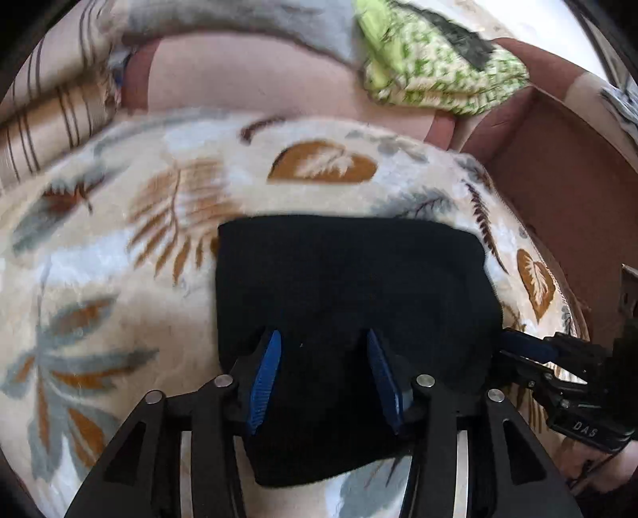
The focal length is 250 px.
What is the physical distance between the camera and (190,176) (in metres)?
0.213

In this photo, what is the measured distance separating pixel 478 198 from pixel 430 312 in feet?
1.175

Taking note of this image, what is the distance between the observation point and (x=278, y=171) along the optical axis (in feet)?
0.831

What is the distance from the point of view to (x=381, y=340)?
106mm

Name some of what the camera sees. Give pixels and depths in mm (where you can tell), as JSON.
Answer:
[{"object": "black pants", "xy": [351, 295], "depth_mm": 132}, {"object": "grey quilted cover", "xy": [278, 28]}, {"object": "green patterned cloth", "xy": [438, 67]}, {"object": "striped cushion", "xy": [48, 119]}, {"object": "leaf-patterned blanket", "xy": [119, 302], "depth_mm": 123}]

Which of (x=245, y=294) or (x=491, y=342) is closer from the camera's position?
(x=245, y=294)

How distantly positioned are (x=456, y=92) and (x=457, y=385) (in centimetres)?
55.5

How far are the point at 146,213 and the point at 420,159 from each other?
1.401ft

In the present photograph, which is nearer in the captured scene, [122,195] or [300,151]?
[122,195]

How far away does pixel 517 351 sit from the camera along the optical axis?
14.0 cm

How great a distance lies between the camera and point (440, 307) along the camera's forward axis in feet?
0.482

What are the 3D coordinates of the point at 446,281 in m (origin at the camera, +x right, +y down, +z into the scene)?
(0.087, 0.005, 0.157)

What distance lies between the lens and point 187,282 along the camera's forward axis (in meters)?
0.148

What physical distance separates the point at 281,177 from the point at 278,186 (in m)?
0.018

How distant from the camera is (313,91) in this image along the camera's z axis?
0.390 m

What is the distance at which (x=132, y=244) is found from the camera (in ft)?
0.493

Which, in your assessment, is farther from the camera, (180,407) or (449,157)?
(449,157)

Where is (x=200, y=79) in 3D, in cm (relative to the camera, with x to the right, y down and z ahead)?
(-23.1, -37.1, 32.6)
